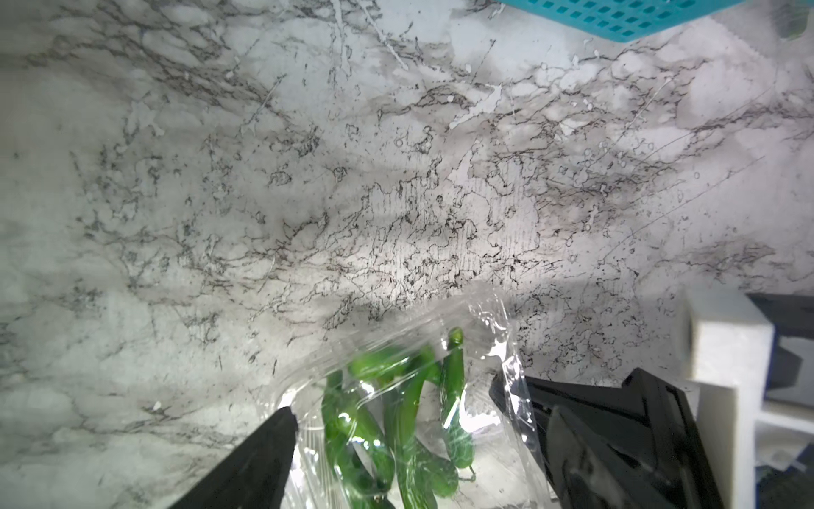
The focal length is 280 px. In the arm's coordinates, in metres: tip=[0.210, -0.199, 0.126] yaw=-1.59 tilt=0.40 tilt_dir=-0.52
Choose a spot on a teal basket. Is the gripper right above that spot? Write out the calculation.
Teal basket: at (617, 20)
Going straight down, the gripper lands at: (382, 312)
Error right in the picture ≈ 0.152 m
Error up in the picture ≈ 0.183 m
Picture right, in the arm's axes = (cos(yaw), sin(yaw)) = (cos(-1.59), sin(-1.59)) = (-0.019, -1.000)
Picture up, in the arm's axes = (-sin(yaw), cos(yaw)) = (1.000, -0.019)
Move = error right × picture right + error up × picture up = 0.152 × (-0.019, -1.000) + 0.183 × (1.000, -0.019) = (0.180, -0.155) m
New position = tip + move = (0.210, -0.199) + (0.180, -0.155) = (0.390, -0.354) m
Distance to move = √(0.180² + (-0.155)²) = 0.238 m
Lined up (within 0.02 m)? 0.238 ≥ 0.02, so no
